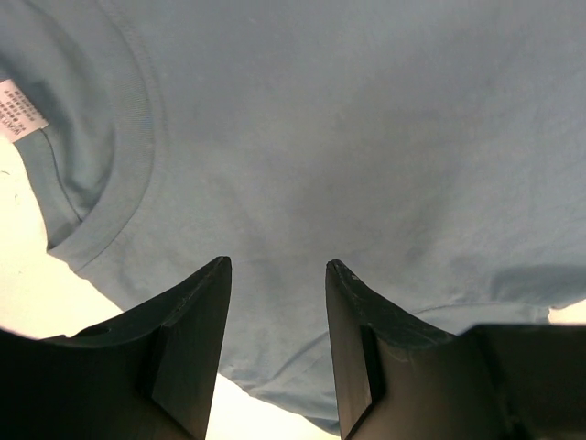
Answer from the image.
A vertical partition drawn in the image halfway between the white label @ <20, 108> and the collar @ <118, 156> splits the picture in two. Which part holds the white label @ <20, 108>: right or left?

left

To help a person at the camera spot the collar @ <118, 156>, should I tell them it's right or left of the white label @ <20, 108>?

right

